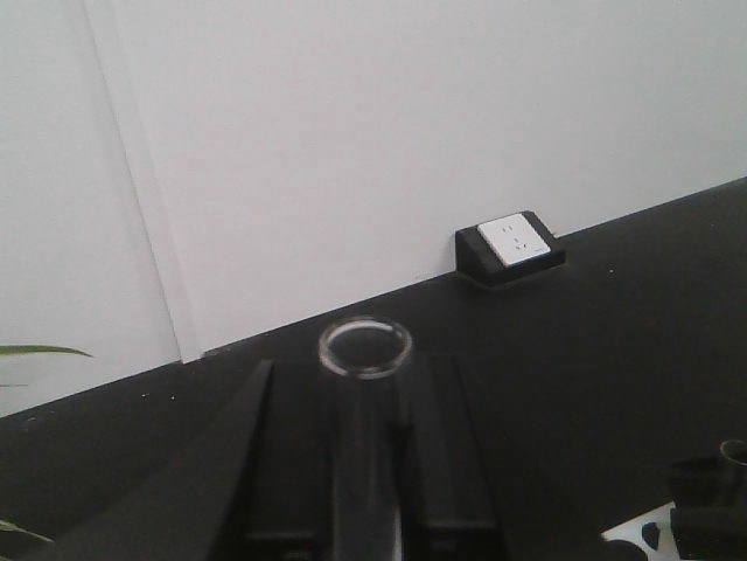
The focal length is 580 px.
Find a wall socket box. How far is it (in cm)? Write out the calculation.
Pixel: (509, 248)
Opposite edges: (456, 265), (550, 233)
Span in the image = √((550 − 456)² + (265 − 233)²) = 99 px
True span ≈ 15.9 cm
Distance = focal length × true span / span in the image = 580 × 15.9 / 99 = 93.2 cm
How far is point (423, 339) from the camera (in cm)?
76.5
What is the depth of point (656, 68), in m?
1.01
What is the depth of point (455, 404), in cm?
9.7
